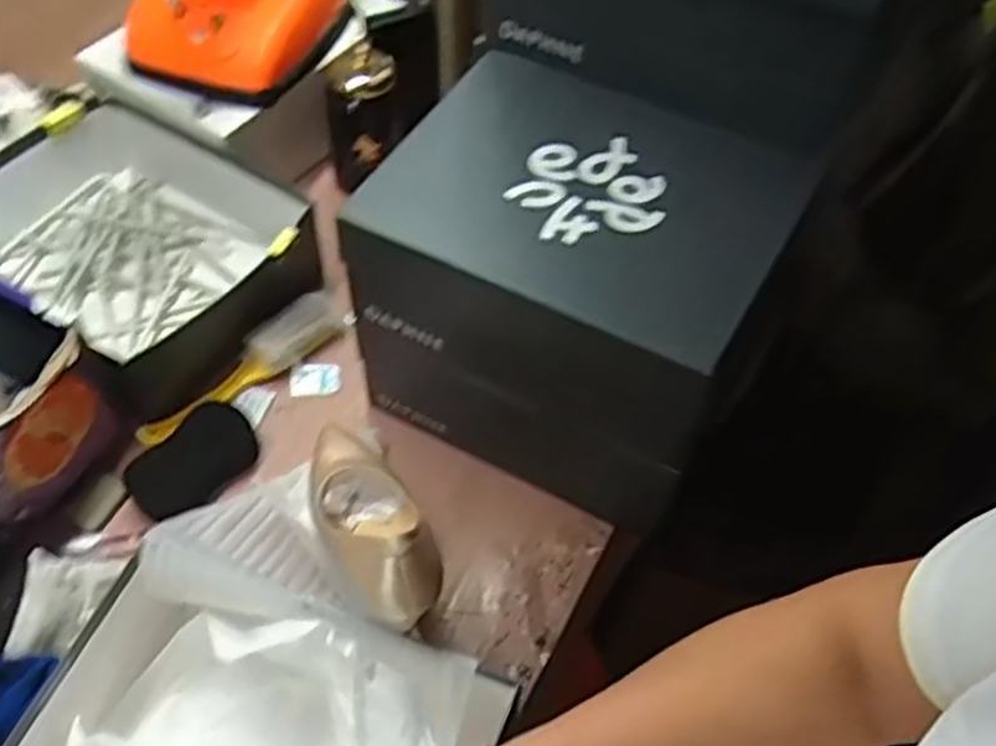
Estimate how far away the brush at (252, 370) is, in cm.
85.3
